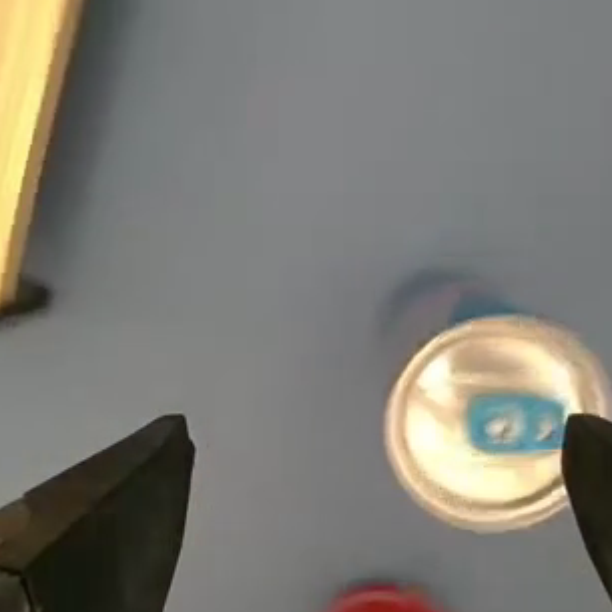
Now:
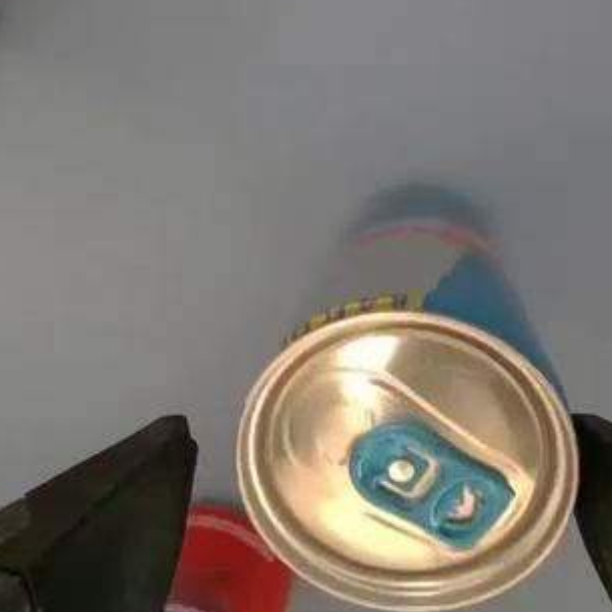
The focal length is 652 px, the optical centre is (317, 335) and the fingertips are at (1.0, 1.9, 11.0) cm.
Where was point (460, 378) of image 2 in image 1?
[498, 356]
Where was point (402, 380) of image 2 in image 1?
[465, 373]
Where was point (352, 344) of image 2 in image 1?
[423, 372]
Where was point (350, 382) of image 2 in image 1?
[436, 393]
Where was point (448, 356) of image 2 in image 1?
[483, 349]
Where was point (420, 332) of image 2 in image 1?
[458, 343]
